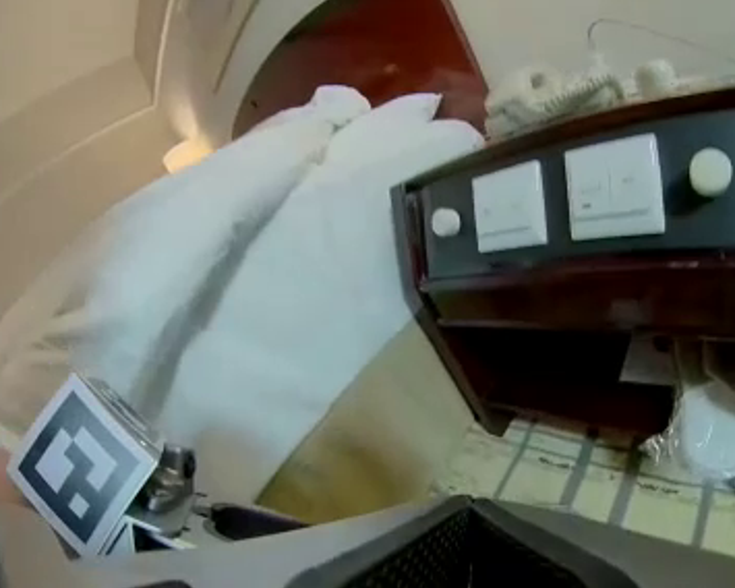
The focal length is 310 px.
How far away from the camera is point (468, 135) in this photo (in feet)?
2.193

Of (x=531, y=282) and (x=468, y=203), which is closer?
(x=531, y=282)

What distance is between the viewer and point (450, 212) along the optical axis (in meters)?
0.378

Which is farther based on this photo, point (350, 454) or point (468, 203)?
point (350, 454)

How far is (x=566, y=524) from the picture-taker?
6.2 cm

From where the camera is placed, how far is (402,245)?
1.537 feet

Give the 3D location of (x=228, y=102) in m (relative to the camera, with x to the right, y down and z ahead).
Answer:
(-0.762, -0.988, 1.573)

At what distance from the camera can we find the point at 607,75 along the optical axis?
233mm

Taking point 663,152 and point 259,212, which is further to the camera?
point 259,212

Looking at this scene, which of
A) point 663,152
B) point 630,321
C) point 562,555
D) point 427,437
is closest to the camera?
point 562,555

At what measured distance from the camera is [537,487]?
1.339 ft

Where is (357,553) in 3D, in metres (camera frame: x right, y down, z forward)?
(-0.006, 0.059, 0.060)

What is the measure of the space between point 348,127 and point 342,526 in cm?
71.4

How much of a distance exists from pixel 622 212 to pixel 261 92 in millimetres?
1530

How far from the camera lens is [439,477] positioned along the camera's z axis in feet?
1.793

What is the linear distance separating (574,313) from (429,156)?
42.5 centimetres

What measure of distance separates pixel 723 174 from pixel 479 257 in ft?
0.867

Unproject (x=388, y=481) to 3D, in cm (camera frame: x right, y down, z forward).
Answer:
(2.0, 31.3, 47.6)

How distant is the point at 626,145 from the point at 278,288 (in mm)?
407

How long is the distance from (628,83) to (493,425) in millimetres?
591

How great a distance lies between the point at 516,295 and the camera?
0.332m

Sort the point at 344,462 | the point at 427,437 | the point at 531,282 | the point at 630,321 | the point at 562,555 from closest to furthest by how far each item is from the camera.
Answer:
the point at 562,555, the point at 630,321, the point at 531,282, the point at 344,462, the point at 427,437

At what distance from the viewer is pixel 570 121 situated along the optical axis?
240 millimetres
